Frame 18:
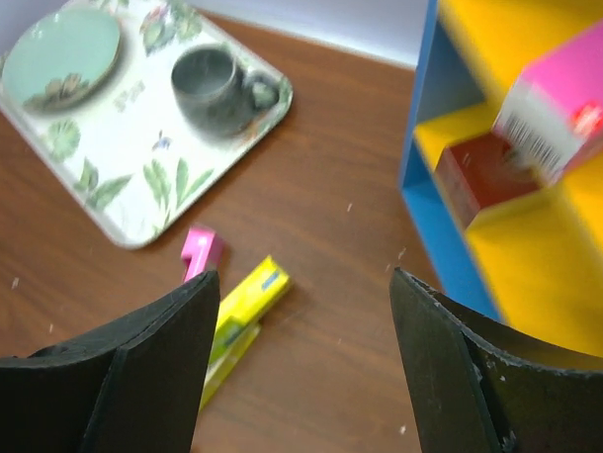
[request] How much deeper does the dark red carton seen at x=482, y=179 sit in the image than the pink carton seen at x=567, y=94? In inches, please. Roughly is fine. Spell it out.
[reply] Five inches.
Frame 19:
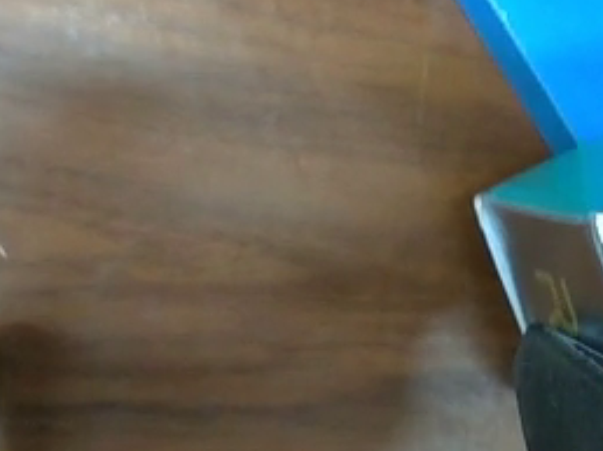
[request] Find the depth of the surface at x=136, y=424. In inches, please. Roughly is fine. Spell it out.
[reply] Six inches.
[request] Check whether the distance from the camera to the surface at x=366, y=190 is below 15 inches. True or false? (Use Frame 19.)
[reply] True.
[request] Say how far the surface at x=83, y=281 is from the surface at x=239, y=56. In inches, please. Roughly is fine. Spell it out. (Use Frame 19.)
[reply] Two inches.
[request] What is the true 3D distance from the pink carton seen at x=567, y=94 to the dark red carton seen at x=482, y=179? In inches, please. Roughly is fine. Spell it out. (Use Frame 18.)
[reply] Five inches.
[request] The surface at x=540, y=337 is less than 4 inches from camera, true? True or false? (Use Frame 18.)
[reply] False.
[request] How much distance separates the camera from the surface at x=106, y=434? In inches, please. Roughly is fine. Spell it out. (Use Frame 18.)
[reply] Three inches.
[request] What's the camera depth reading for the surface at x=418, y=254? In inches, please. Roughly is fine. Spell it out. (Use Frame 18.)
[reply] Seventeen inches.
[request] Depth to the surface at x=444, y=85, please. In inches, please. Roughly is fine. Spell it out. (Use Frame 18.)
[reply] Eleven inches.
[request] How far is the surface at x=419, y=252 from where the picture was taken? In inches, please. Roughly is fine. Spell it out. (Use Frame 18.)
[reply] Seventeen inches.
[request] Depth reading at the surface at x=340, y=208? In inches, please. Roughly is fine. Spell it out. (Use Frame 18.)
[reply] Nineteen inches.
